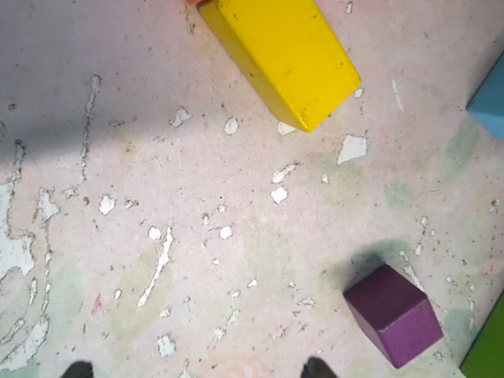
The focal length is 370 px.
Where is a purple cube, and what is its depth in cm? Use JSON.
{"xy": [389, 304], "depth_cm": 18.2}
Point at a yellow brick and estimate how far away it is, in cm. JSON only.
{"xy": [268, 23], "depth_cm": 12.8}
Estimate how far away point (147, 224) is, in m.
0.17
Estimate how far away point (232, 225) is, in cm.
17.5
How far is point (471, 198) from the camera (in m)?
0.20
